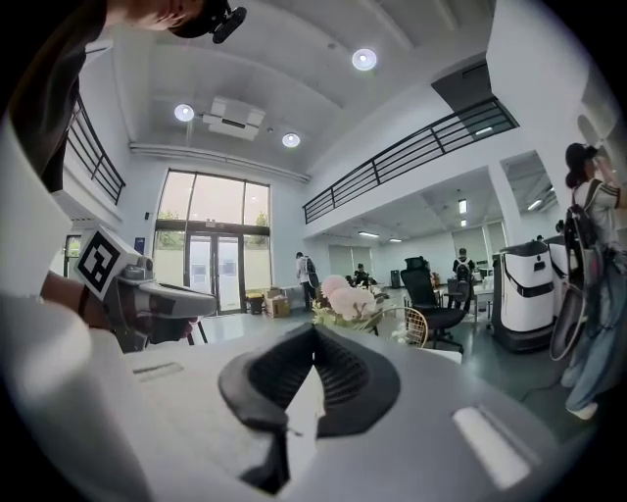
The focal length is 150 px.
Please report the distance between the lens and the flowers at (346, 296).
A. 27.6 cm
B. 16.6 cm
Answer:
A
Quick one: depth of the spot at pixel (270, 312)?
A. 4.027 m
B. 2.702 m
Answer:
A
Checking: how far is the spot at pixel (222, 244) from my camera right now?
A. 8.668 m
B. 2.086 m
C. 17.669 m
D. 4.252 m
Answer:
D
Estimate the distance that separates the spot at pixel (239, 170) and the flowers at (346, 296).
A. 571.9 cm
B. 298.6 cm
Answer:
A
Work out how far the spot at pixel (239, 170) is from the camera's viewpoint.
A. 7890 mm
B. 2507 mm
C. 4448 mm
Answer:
C
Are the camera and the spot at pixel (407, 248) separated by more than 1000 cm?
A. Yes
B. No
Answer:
B
